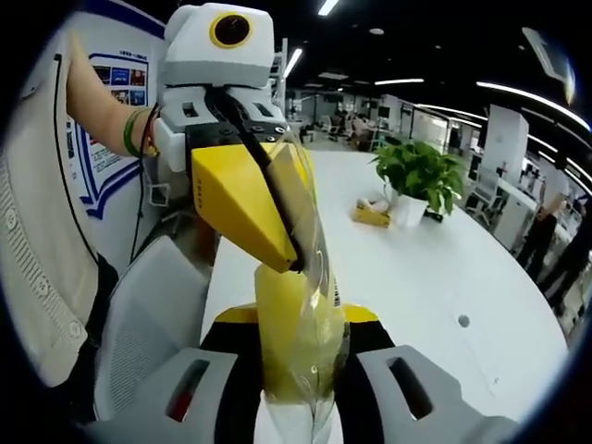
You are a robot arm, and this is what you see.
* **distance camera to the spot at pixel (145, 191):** 157.7 cm
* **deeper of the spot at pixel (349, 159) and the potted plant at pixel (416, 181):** the spot at pixel (349, 159)
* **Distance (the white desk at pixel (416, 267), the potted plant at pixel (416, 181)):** 25.9 cm
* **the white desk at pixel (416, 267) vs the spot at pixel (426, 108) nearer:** the white desk at pixel (416, 267)
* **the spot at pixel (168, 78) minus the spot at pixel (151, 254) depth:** -22.5 cm
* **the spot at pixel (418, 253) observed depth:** 53.5 cm
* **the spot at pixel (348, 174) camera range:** 116.4 cm
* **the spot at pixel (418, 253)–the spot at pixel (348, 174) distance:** 74.3 cm
